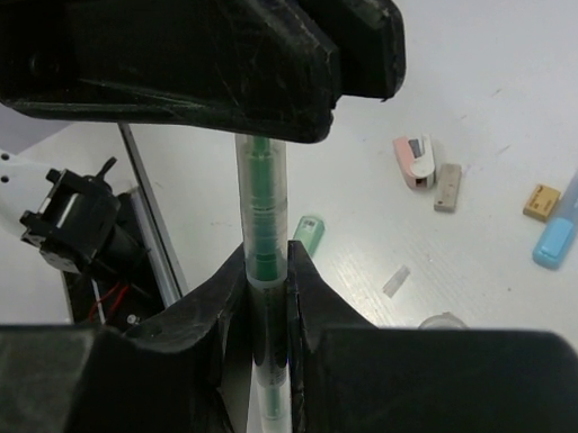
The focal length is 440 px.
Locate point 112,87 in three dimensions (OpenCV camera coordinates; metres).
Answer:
(-0.037, -0.027, 0.090)

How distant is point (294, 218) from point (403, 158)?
0.456 feet

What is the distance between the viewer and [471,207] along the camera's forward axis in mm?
456

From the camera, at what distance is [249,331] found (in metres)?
0.12

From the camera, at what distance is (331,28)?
68mm

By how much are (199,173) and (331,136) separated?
0.18 metres

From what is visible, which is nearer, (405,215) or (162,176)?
(405,215)

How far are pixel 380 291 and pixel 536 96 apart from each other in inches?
11.71

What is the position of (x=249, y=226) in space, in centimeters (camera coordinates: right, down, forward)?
(-0.9, 0.2, 10.2)

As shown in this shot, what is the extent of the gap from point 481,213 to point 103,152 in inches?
20.34

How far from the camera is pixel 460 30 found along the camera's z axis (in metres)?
0.58

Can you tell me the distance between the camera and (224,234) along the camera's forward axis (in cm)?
52.2

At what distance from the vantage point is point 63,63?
3.88 inches

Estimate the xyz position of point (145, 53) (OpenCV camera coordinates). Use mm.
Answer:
(-26, -30, 78)

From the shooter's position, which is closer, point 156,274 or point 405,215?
point 405,215

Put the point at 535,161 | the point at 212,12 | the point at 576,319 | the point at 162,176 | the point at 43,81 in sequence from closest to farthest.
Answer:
the point at 212,12 < the point at 43,81 < the point at 576,319 < the point at 535,161 < the point at 162,176

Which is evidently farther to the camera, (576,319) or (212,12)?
(576,319)

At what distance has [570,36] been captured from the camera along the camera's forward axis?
531mm

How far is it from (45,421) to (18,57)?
0.298ft

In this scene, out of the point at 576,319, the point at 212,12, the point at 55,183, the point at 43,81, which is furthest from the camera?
the point at 55,183

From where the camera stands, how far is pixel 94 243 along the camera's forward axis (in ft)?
1.40

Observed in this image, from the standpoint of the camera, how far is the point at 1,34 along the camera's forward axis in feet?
0.30

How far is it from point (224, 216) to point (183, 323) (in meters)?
0.46
